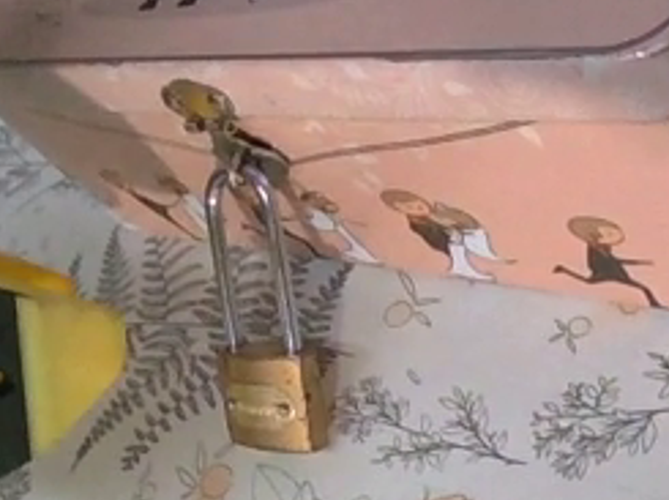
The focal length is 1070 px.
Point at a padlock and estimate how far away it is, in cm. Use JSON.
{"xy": [277, 394], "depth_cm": 27.1}
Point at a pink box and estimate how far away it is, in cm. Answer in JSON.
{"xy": [561, 4], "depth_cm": 18.1}
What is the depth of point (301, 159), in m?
0.249
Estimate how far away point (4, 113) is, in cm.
30.9
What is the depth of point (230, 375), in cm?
27.7
